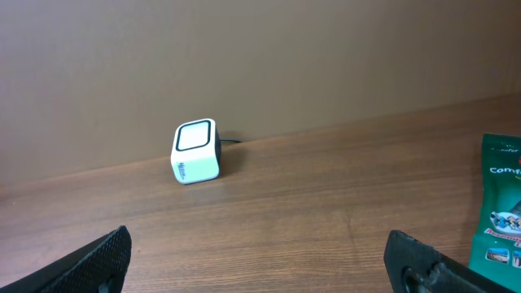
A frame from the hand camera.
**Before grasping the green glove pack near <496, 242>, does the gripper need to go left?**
No

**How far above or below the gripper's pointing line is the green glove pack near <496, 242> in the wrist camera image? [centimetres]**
Down 12.1cm

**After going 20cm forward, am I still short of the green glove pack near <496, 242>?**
No

